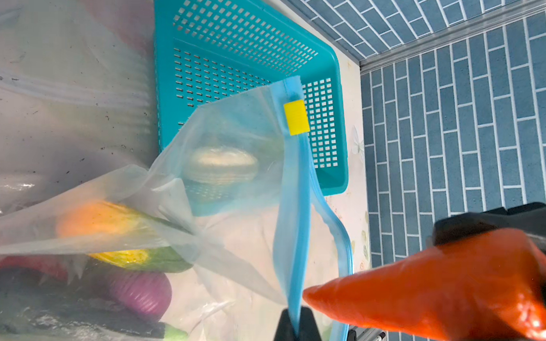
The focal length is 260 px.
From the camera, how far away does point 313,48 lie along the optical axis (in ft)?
1.51

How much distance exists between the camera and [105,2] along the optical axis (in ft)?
1.07

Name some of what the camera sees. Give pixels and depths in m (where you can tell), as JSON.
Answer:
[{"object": "narrow light-blue zipper strip", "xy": [292, 236]}, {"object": "ridged purple onion", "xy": [141, 290], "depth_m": 0.279}]

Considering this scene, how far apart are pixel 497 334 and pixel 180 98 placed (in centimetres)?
38.9

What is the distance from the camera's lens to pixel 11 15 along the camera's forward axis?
273 mm

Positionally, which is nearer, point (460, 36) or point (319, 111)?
point (319, 111)

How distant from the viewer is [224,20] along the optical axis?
1.220 feet

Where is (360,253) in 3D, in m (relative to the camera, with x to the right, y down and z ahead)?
(0.262, 0.227, 0.752)

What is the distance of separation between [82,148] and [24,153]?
1.78 inches

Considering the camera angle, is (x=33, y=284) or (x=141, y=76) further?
(x=141, y=76)

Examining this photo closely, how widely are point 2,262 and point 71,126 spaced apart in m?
0.13

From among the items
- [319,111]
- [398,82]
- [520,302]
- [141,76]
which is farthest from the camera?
[398,82]

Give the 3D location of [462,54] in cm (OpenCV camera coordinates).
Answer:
(53.7, -30.4, 68.9)

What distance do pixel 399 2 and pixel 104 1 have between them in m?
0.60

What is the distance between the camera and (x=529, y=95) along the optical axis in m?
0.59

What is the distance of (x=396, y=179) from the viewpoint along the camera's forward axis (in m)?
0.81

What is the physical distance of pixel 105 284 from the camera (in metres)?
0.26

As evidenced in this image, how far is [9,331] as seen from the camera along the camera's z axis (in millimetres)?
214
